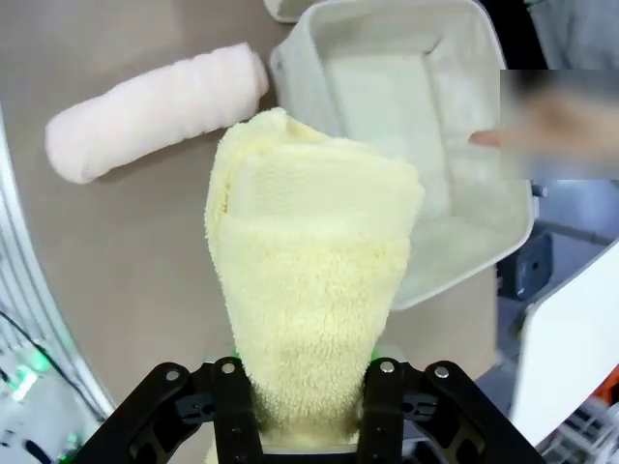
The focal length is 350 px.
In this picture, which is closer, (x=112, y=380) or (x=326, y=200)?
(x=326, y=200)

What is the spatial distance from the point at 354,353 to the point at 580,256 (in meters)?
2.452

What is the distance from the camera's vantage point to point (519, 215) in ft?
1.177

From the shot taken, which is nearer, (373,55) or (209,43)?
(209,43)

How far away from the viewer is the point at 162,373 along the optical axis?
0.098m

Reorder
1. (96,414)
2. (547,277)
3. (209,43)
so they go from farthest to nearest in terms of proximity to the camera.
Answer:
(547,277) → (96,414) → (209,43)

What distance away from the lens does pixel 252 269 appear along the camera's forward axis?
92mm

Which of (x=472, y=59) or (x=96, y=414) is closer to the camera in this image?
(x=472, y=59)

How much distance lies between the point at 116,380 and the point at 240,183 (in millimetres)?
404

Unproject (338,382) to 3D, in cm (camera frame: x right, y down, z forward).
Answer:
(0.9, 4.3, 9.9)

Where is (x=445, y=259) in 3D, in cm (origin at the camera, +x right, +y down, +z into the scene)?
(14.7, 2.3, 36.1)

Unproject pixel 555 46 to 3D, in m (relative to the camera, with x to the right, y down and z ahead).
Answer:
(0.404, -0.316, 0.409)

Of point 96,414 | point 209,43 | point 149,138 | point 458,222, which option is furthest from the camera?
point 96,414

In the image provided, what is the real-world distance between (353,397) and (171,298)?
0.318 meters

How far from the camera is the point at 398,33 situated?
1.097ft

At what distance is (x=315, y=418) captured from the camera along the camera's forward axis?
10.1cm

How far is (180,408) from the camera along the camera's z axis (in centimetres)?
9.3

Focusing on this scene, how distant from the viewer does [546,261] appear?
1234 mm

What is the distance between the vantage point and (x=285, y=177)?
0.289 ft

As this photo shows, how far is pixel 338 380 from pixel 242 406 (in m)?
0.029

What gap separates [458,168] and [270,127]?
1.254 ft

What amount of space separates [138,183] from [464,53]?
39.3 cm

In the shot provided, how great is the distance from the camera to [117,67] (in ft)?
0.999
